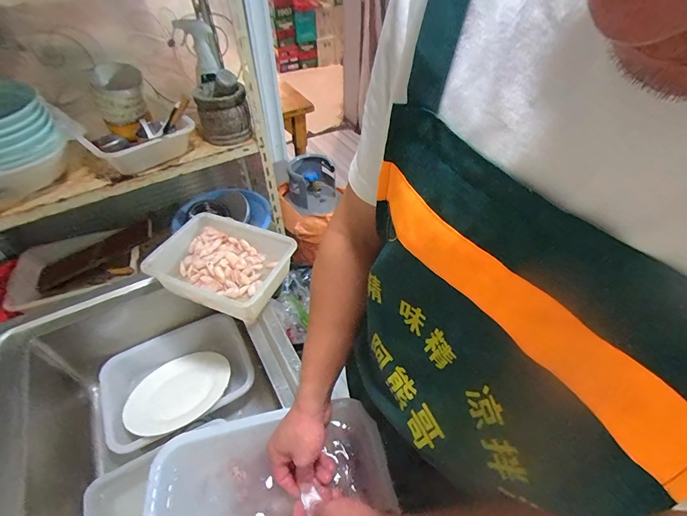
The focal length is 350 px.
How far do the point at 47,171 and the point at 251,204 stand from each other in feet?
1.918

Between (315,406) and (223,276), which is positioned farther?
(223,276)

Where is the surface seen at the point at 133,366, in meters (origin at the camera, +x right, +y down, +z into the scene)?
(-0.520, 0.270, 0.878)

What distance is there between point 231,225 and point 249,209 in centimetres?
42.9

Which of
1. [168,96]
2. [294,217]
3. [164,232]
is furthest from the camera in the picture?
[294,217]

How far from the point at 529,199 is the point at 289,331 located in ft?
3.744

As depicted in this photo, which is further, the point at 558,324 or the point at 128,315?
the point at 128,315

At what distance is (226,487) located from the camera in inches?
20.90

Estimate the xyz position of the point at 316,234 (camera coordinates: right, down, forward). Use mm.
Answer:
(-107, -92, 1408)

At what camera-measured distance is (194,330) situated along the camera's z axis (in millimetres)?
945

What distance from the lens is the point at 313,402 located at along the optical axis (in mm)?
484

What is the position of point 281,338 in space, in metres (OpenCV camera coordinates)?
(-0.131, 0.168, 0.742)

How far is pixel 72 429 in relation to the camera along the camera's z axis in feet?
2.658

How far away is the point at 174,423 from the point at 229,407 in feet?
0.426

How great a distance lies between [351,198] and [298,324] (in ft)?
3.073

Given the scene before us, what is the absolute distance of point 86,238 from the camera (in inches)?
42.83

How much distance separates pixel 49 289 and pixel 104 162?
431 millimetres

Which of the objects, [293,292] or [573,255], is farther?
[293,292]

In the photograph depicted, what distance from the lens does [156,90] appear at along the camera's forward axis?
39.03 inches

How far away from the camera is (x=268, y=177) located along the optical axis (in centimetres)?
110.5

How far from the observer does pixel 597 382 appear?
0.642 feet

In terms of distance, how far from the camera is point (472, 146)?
0.224 metres

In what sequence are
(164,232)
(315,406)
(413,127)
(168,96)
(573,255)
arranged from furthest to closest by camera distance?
(164,232) > (168,96) > (315,406) > (413,127) > (573,255)
